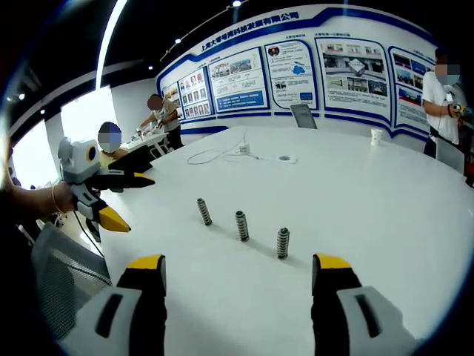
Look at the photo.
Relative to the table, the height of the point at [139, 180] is eleven centimetres.
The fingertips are nine centimetres off the table.
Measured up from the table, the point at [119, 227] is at ten centimetres.
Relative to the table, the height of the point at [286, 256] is zero centimetres.
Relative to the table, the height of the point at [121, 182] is thirteen centimetres.
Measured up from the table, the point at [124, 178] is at thirteen centimetres.
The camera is twenty-one centimetres above the table.
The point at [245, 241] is zero centimetres above the table.
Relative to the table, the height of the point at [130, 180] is twelve centimetres.
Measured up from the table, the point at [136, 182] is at eleven centimetres.
